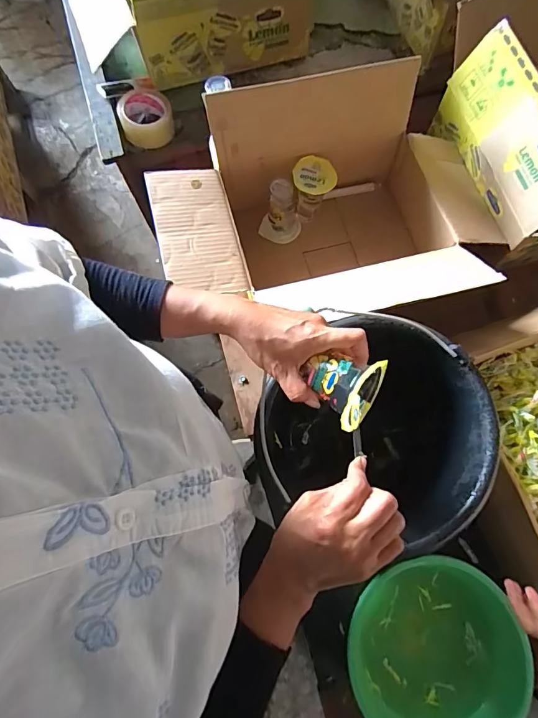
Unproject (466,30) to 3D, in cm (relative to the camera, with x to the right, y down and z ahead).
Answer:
(34.8, -58.2, 67.8)

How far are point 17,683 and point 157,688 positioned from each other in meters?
0.067

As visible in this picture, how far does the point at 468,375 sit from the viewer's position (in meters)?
0.492

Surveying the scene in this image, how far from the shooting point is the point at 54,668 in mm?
190

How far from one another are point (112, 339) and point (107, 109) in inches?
28.57

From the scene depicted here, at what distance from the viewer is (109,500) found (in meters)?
0.224

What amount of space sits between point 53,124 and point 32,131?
0.086 meters

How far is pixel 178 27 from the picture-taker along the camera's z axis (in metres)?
0.701

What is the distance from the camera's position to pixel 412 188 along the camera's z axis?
2.334ft

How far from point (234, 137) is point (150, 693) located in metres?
0.674

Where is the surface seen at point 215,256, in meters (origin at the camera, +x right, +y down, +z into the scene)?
(-0.080, -0.160, 0.620)

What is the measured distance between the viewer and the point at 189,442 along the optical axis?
0.916 feet

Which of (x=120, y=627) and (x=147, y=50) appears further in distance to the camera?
(x=147, y=50)

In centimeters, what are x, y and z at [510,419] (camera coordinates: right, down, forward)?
(35.6, 8.4, 59.9)

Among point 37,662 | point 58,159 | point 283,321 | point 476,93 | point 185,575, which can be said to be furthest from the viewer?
point 58,159

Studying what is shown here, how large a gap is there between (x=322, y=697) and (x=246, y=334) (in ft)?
1.870

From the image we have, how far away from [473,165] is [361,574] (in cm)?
69.3

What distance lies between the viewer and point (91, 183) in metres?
1.579

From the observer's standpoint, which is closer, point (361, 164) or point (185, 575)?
point (185, 575)

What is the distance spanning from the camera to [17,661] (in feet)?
0.585

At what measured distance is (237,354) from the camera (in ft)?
2.402

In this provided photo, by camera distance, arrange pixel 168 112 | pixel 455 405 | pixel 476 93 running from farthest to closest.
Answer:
pixel 168 112 > pixel 476 93 > pixel 455 405
